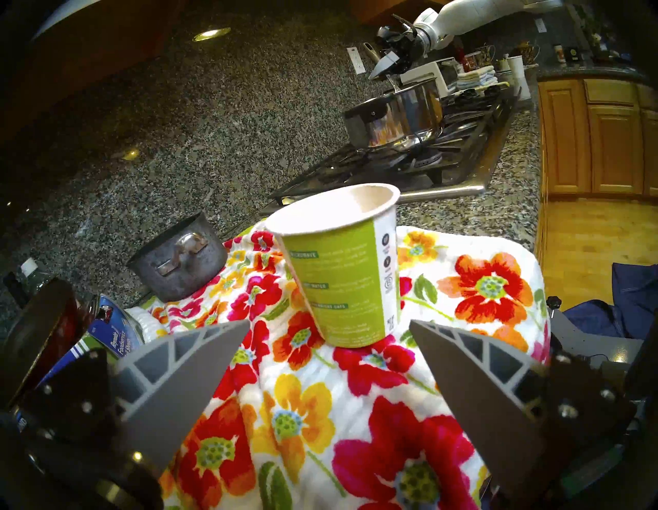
* **farther from lens, the spot at (x=290, y=246) or the spot at (x=433, y=135):** the spot at (x=433, y=135)
* **farther from lens, the spot at (x=436, y=174) or the white-green paper cup at (x=341, y=263):** the spot at (x=436, y=174)
* **farther from lens, the spot at (x=280, y=283) or the spot at (x=106, y=205):** the spot at (x=106, y=205)
* **farther from lens, the spot at (x=127, y=144) or the spot at (x=312, y=503):** the spot at (x=127, y=144)
* **spatial distance the white-green paper cup at (x=341, y=263) to the spot at (x=436, y=174):** 28 centimetres
